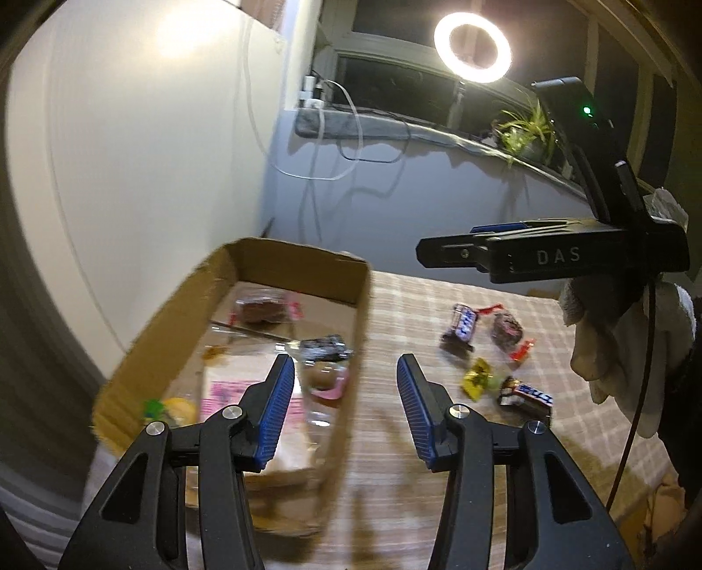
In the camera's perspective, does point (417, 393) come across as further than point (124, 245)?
No

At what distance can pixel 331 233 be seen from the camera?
0.804 metres

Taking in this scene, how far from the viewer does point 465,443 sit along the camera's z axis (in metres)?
0.063

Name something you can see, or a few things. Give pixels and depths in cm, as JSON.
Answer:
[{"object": "potted plant", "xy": [524, 127], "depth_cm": 56.8}, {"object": "pink packet", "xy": [224, 393], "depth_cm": 17.2}, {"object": "open cardboard box", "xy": [303, 252], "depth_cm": 29.7}, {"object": "checked tablecloth", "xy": [395, 482], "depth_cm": 17.0}, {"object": "yellow candy", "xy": [478, 377], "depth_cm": 25.2}, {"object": "brown cake", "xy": [263, 311], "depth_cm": 25.9}]

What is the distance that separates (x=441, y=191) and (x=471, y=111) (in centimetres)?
89.3

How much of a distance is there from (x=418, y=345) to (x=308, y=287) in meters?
0.144

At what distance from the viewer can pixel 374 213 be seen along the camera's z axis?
2.489 feet

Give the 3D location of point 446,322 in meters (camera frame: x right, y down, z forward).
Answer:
(0.127, 0.039, 0.325)

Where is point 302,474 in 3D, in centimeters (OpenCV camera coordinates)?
(-2.8, 11.6, 14.2)

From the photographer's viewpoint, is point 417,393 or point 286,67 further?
point 286,67

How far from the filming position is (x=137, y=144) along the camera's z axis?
0.557 ft

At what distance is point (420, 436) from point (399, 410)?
6.33 inches

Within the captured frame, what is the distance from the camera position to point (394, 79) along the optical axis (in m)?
1.065

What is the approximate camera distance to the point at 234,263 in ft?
1.006

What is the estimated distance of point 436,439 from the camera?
2.78 inches

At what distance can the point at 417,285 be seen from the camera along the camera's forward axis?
37.6 centimetres

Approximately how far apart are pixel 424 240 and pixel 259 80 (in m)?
0.502

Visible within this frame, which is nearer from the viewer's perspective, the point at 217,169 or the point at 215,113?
the point at 215,113
